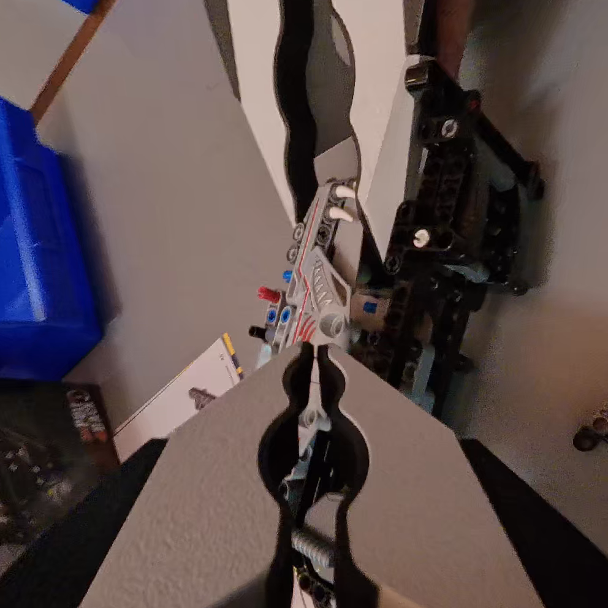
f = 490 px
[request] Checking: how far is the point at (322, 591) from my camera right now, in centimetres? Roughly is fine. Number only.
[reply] 18
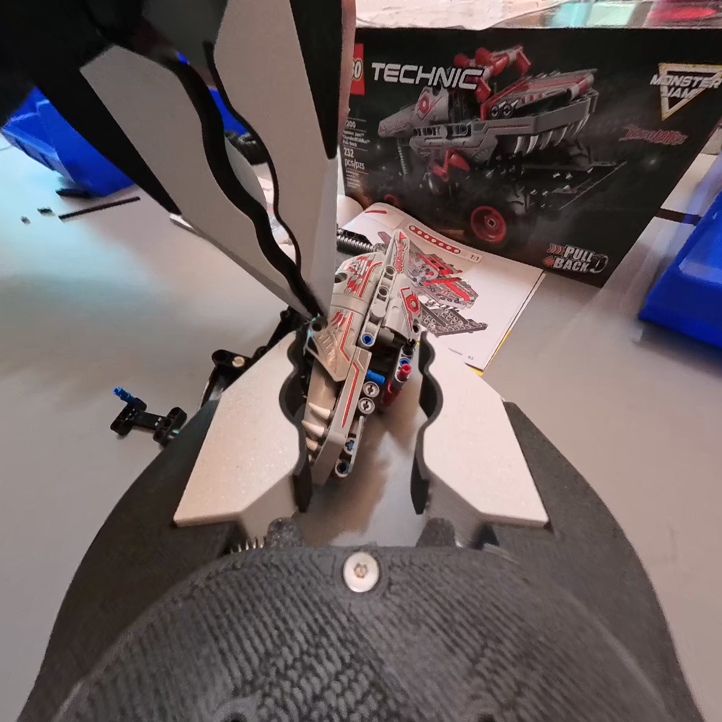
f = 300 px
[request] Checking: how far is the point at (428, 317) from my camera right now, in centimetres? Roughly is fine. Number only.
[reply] 24
